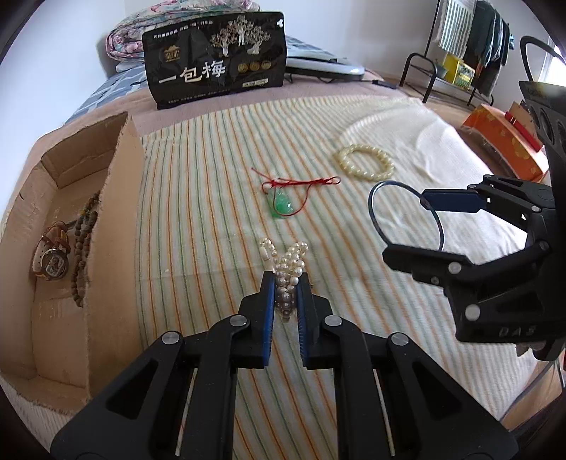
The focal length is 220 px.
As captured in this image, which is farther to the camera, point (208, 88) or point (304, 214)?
point (208, 88)

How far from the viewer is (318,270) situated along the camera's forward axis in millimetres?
150

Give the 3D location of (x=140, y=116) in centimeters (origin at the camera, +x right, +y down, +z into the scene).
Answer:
(-24.7, -18.4, 28.1)

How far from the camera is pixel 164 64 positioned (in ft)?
0.772

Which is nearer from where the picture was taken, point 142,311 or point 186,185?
point 142,311

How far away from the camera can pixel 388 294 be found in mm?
141

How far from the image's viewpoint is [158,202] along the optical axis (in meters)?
0.175

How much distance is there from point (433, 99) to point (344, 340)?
2.221 metres

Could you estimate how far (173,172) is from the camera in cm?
19.7

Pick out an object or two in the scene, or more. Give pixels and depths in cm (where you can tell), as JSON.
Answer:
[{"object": "pearls", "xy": [285, 264], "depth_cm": 13.2}, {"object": "striped cloth", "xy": [198, 198], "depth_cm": 17.9}, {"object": "box", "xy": [64, 226]}, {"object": "watch", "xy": [51, 257]}]

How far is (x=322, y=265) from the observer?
0.152 metres

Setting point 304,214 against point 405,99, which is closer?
point 304,214

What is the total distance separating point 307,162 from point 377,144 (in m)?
0.105

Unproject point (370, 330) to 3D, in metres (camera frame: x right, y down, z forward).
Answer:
(0.058, 0.072, 0.126)

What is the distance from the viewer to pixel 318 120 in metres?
0.263

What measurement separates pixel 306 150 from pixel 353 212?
3.44 inches

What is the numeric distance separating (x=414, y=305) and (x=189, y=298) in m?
0.163

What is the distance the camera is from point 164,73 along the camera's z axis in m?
0.245
